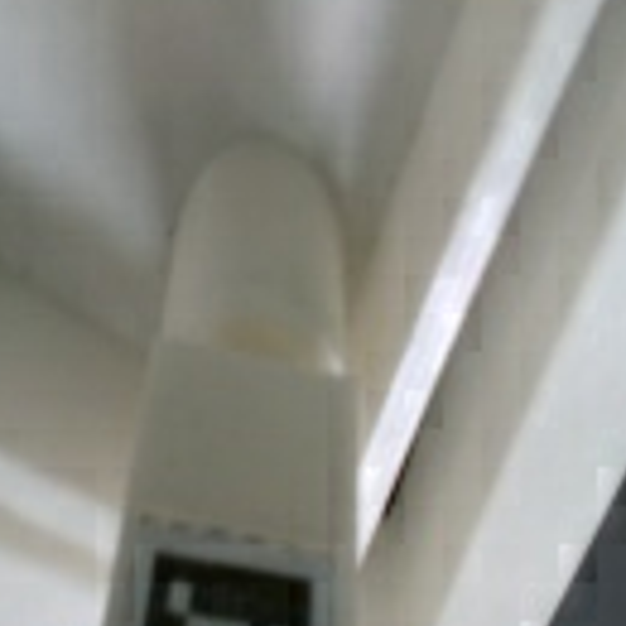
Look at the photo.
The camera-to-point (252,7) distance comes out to 12.5 centimeters.
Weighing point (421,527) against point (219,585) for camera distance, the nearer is point (219,585).
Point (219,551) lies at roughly 9.2 centimeters from the camera.
